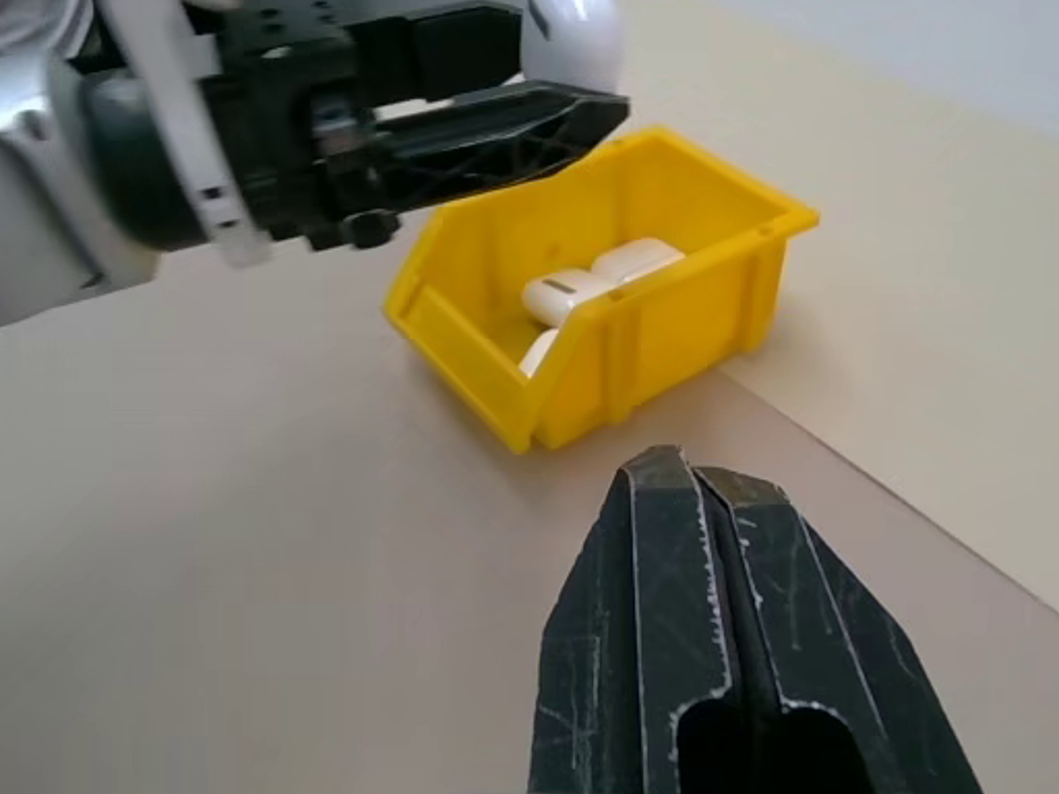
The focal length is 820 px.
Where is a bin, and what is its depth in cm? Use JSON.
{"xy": [600, 309], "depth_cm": 30.7}
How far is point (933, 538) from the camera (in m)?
0.35
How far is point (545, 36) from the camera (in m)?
0.24
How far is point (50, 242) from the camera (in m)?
0.22
